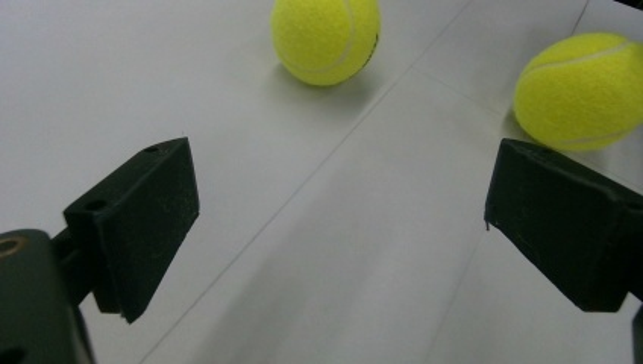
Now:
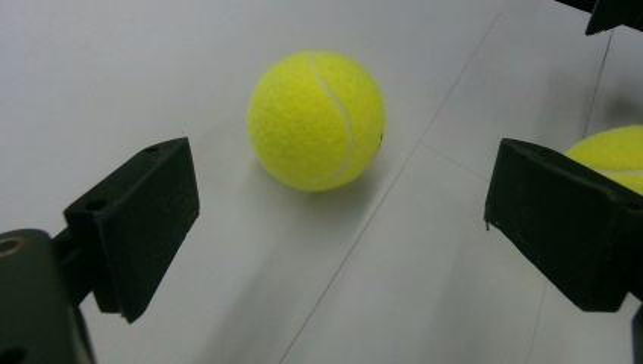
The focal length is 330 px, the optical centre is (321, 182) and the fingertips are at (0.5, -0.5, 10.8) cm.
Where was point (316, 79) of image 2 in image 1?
out of view
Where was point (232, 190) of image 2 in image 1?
[256, 86]
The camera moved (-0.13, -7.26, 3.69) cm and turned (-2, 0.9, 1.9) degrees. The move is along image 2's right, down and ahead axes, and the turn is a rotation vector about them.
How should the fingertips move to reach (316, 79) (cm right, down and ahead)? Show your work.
Match in image 1: out of view, so can't triangulate
Estimated depth ≈ 13.2 cm
Right of the camera = (x - centre x) · depth / focal length = (316 - 321) · 13.2 / 330 = -0.2 cm
Down from the camera = (y - centre y) · depth / focal length = (79 - 182) · 13.2 / 330 = -4.1 cm
Offset = (right, down, depth) - fingertips = (-0.2, -4.1, 13.2) - (0.5, -0.5, 10.8) = (-0.7, -3.6, 2.4) cm
Between the fingers? no
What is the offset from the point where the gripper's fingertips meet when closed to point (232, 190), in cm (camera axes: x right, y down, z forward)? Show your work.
Match in image 1: (256, 86)
Lens distortion: small
Without the rotation = (256, 86) rotated by (2, -0.9, -1.9) degrees = (246, 75)
Shift in y = 75 - 190 = -115 px
Pixels from centre = 75 - 182 = -107 px
Depth = (focal length · move down - pixels from centre · move ahead) / shift = (330 · (-7.26) - (-107) · 3.69) / (-115) = (-2395.8 - (-394.83)) / (-115) = -2000.97 / (-115) = 17.4 cm
Right of the camera = (x - centre x) · depth / focal length = (232 - 321) · 17.4 / 330 = -4.7 cm
Down from the camera = (y - centre y) · depth / focal length = (190 - 182) · 17.4 / 330 = 0.4 cm
Offset = (right, down, depth) - fingertips = (-4.7, 0.4, 17.4) - (0.5, -0.5, 10.8) = (-5.2, 0.9, 6.6) cm
Between the fingers? no
